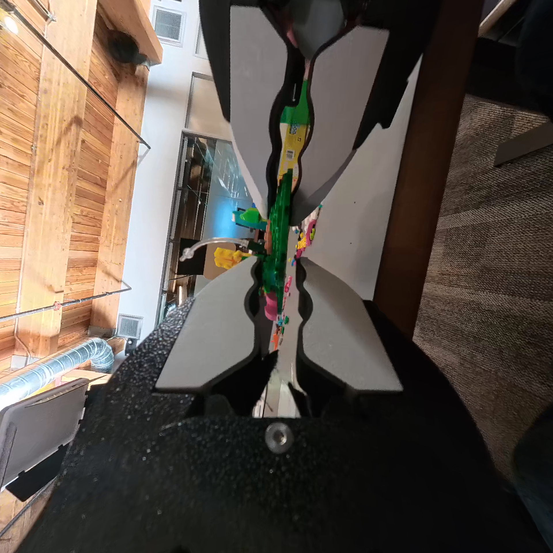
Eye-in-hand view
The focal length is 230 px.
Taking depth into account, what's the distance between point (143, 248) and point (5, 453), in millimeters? 3880 millimeters.
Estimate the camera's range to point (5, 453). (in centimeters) 59.1 centimeters.
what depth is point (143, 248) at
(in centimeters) 400.3 centimeters.
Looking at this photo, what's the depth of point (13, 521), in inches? 105.5 inches.
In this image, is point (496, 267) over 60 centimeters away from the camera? Yep.
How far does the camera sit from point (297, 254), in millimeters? 453 millimeters.
